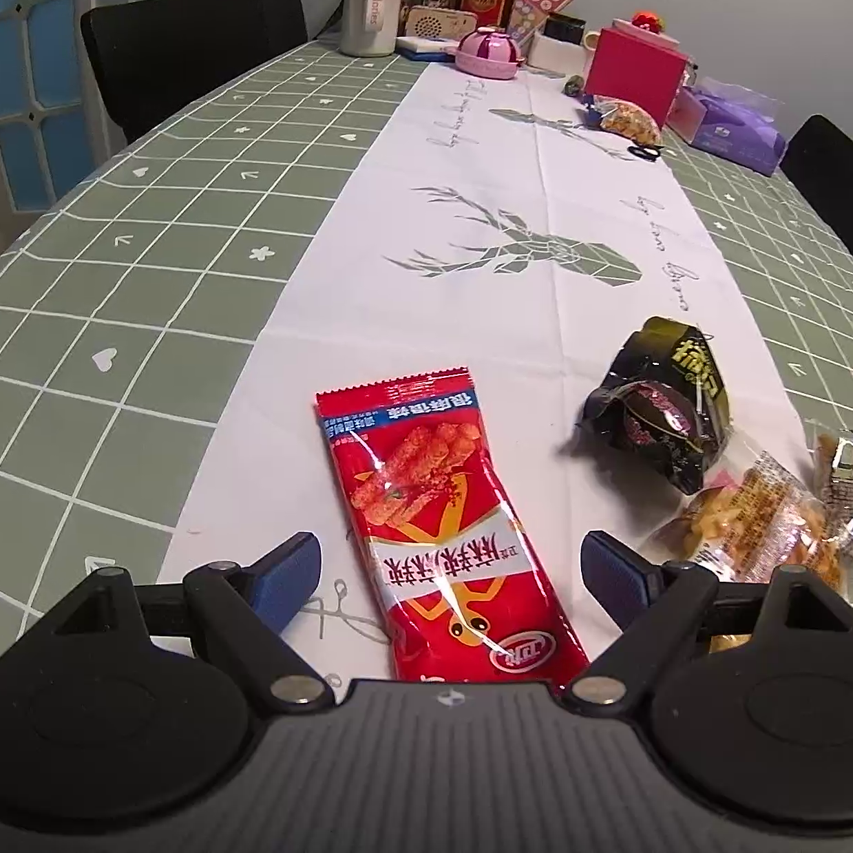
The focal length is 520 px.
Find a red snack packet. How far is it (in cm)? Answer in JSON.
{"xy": [472, 608], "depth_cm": 15.6}
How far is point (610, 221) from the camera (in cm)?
35.9
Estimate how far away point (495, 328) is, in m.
0.256
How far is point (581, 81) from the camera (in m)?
0.591
